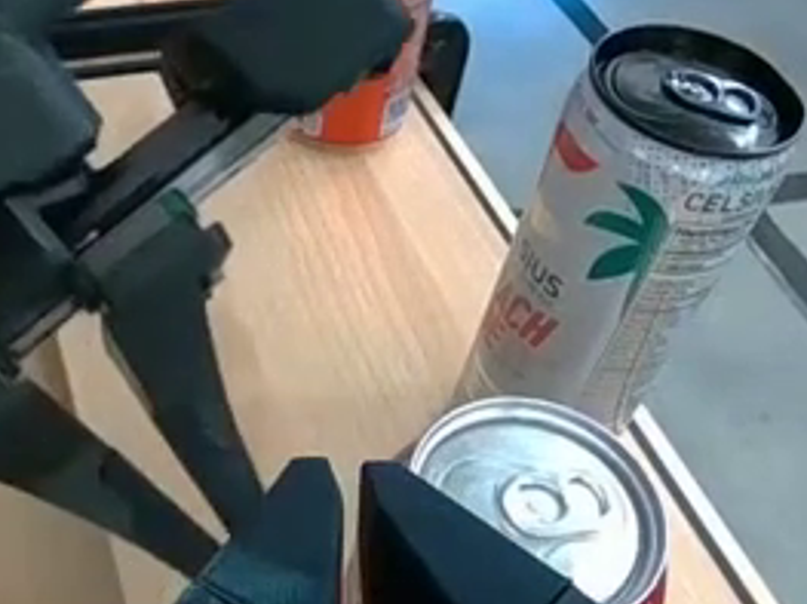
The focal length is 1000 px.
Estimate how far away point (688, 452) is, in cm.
145.2
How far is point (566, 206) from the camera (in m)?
0.26
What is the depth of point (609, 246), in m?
0.26
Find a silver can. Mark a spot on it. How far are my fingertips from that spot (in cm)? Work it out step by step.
Where the fingertips would meet: pixel (368, 509), depth ≈ 10.9 cm
Silver can: pixel (685, 114), depth ≈ 24.5 cm
Ahead = object depth - fingertip depth = 24.5 - 10.9 = 13.6 cm
Right of the fingertips ≈ 9.2 cm
Down from the fingertips ≈ -7.4 cm
Total distance = √(ahead² + right² + down²) = √(13.6² + 9.2² + (-7.4)²) = 18.0 cm
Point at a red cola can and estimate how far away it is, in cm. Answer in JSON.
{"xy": [513, 455], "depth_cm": 21.5}
